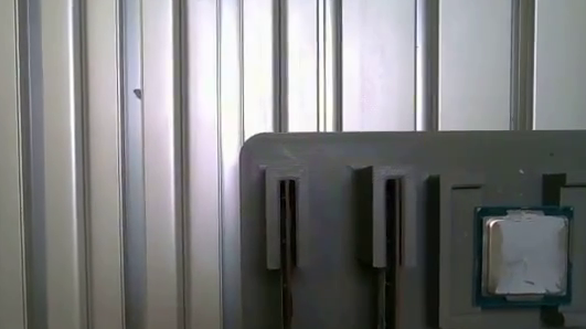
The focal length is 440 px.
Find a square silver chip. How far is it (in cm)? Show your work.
Pixel: (526, 241)
Edges: (526, 210), (526, 297)
Size in pixels = 297 − 210 = 87 px
True size ≈ 3.2 cm
Distance = focal length × true size ÷ size in pixels = 440 × 3.2 ÷ 87 = 16.2 cm
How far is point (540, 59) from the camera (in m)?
0.174
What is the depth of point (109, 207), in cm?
17.6
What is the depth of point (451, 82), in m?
0.174
